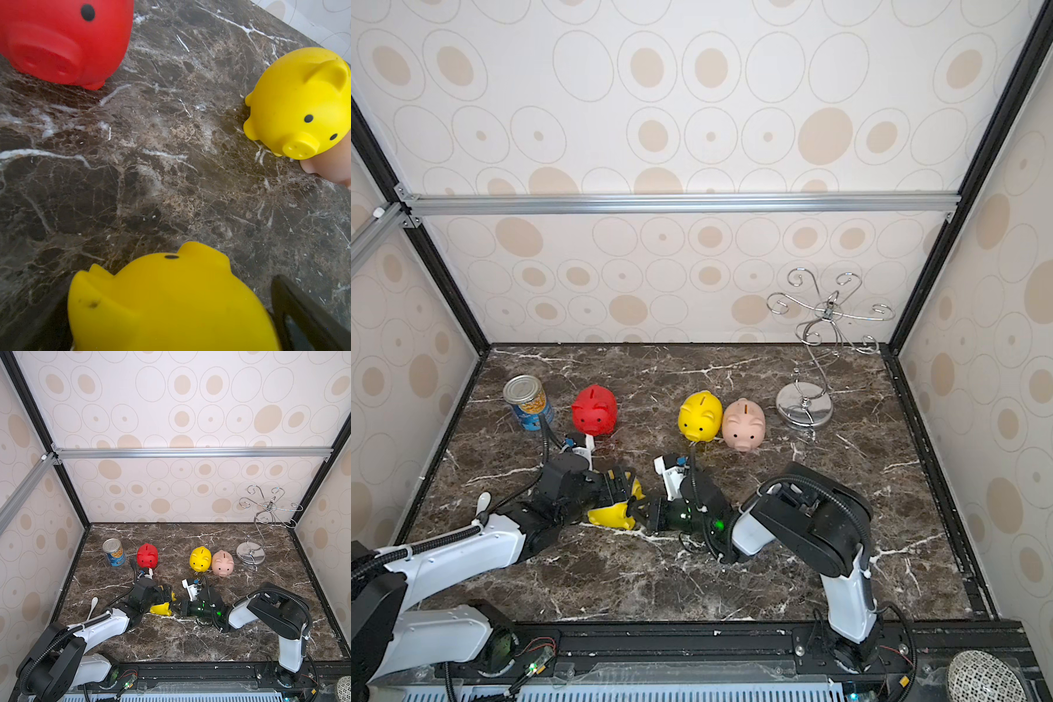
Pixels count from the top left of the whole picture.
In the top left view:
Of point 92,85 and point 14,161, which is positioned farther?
point 92,85

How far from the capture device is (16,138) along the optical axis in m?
0.145

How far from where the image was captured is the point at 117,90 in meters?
0.195

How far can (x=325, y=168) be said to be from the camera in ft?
0.849

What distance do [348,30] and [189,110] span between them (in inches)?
22.52

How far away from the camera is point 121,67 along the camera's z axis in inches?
8.07

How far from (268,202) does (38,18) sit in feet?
0.829

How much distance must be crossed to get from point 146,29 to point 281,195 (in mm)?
257

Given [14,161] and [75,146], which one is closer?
[14,161]

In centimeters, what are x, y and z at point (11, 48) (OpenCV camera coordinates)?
(-9.1, -6.6, 10.8)

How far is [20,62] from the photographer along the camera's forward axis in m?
0.117

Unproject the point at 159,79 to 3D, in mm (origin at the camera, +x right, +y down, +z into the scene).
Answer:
(-18, -102, 223)

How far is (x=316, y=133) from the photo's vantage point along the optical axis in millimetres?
197

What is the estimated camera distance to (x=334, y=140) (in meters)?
0.205

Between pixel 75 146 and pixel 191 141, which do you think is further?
pixel 191 141

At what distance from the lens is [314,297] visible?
224mm

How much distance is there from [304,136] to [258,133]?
5.3 cm
